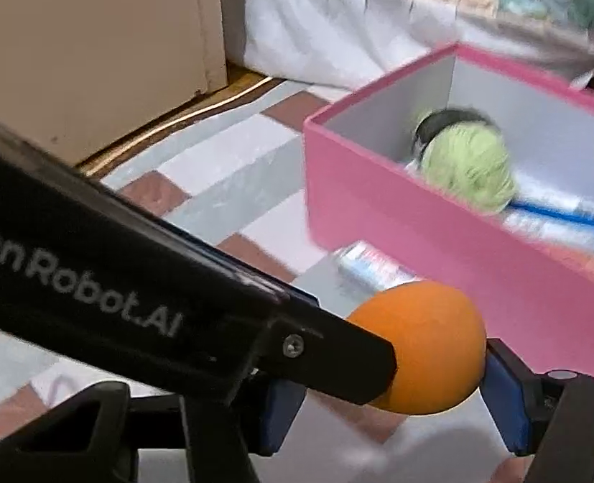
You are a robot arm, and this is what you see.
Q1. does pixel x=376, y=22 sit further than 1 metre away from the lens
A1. no

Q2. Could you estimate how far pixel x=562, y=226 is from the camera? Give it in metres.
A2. 0.395 metres

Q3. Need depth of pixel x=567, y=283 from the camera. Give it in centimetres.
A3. 25.7 centimetres

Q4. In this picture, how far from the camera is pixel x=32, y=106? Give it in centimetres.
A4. 44.8 centimetres

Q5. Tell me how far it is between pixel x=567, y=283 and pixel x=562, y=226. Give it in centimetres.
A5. 16.0 centimetres

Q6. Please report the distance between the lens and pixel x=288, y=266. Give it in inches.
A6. 16.0 inches

